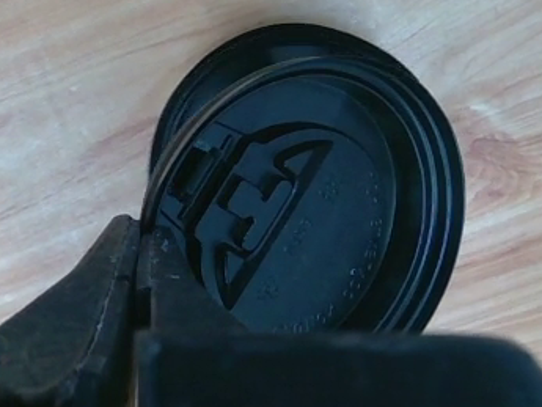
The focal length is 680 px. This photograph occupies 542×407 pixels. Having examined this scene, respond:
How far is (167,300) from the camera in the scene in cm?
9.5

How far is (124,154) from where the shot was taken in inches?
9.86

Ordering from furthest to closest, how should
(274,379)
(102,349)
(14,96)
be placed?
1. (14,96)
2. (102,349)
3. (274,379)

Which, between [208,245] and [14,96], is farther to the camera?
[14,96]

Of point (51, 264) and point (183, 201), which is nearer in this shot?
point (183, 201)

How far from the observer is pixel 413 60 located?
0.24 meters

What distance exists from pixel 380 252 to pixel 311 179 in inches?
1.12

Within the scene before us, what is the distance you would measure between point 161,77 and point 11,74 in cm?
5.6

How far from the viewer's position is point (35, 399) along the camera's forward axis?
4.3 cm

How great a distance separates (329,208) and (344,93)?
1.14 inches

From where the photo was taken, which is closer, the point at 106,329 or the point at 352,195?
the point at 106,329

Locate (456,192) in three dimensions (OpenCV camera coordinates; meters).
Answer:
(0.048, -0.003, 0.186)

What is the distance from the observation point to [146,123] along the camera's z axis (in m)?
0.25

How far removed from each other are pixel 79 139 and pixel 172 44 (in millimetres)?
50

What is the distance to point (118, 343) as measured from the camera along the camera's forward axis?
8.1 cm

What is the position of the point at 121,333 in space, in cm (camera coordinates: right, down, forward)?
(-1.9, 1.7, 8.5)

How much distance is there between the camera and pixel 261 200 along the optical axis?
166 mm

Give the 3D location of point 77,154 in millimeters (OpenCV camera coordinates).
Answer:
(-74, -18, 250)

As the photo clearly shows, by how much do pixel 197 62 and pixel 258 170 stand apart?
0.299 feet

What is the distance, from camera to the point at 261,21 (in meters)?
0.24

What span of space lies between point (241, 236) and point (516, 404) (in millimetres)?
130

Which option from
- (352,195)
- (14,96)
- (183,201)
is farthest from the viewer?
(14,96)

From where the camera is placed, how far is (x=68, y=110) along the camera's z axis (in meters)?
0.24
